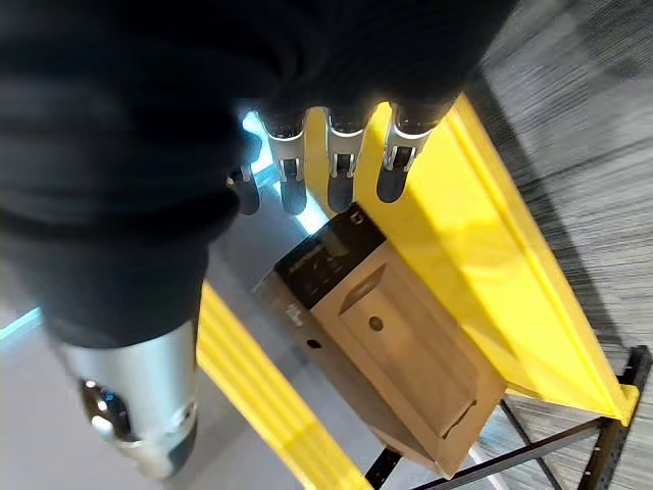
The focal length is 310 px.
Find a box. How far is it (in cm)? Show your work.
Position in the image: (343, 293)
Endpoints: (301, 243), (472, 443)
Size in the image = sqrt((472 - 301)^2 + (443 - 243)^2) = 263 px
Physical size ≈ 59.1 cm
Depth = focal length * physical size / size in the image = 310 * 59.1 / 263 = 69.7 cm
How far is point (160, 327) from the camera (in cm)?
7.5
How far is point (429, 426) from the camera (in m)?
0.677
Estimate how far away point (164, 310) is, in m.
0.072
